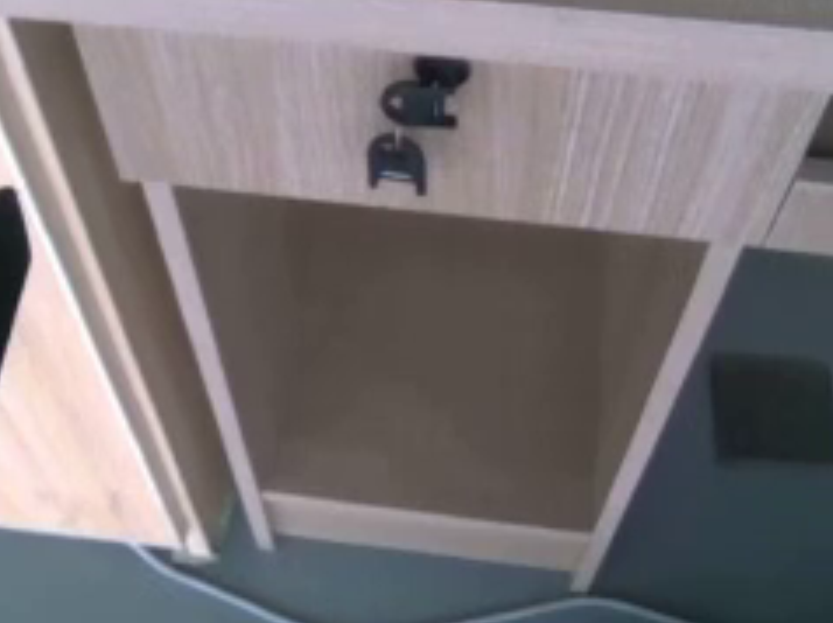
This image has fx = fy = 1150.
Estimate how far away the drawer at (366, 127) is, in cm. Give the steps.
True size ≈ 28.9 cm
Opposite edges: (100, 102), (786, 169)
Apparent size = √((786 − 100)² + (169 − 102)²) = 689 px
Depth = focal length × true size / apparent size = 1150 × 28.9 / 689 = 48.2 cm
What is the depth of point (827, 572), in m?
0.99
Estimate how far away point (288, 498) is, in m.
0.92
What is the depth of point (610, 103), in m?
0.45
